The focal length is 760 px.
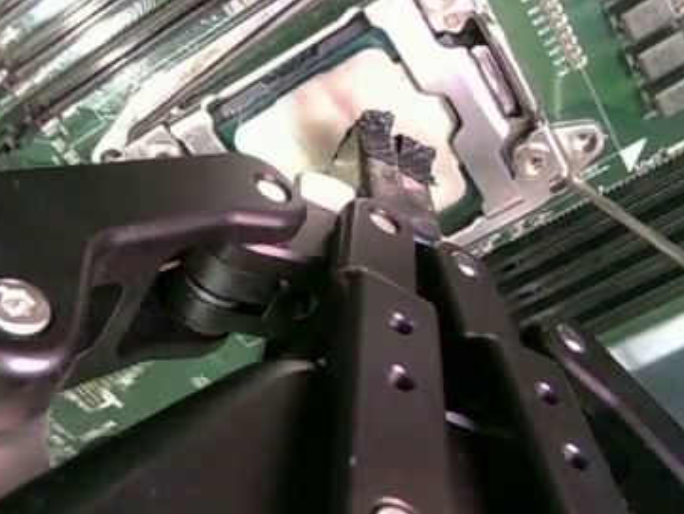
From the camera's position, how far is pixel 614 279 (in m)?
0.196

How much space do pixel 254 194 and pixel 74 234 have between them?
3.6cm

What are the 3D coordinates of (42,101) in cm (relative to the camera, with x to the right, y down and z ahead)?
(-6.5, -3.4, 16.0)

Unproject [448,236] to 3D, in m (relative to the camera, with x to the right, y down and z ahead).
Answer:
(0.025, -0.005, 0.181)

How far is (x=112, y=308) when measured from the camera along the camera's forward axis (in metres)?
0.096

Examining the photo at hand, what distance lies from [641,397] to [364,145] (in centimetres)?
6.8

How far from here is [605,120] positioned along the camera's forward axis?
0.569 ft

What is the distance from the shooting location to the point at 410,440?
7.4cm

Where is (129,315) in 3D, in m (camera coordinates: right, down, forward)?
(-0.028, 0.008, 0.100)

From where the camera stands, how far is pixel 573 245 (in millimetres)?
189

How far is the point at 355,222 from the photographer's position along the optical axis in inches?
4.56

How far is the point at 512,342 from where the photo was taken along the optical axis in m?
0.103

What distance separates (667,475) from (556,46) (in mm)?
97

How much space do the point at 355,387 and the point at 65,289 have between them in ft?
0.101

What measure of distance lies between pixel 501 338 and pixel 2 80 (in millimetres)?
116

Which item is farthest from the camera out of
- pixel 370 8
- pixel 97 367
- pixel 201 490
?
pixel 370 8

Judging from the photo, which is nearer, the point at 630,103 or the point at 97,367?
the point at 97,367

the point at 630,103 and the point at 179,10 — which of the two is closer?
the point at 179,10

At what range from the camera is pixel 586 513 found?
0.077m

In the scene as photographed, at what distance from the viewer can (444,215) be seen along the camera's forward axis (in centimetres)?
17.9

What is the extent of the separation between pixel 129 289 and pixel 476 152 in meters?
0.094

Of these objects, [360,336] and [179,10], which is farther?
[179,10]

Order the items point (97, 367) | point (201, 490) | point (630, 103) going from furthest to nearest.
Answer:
point (630, 103)
point (97, 367)
point (201, 490)
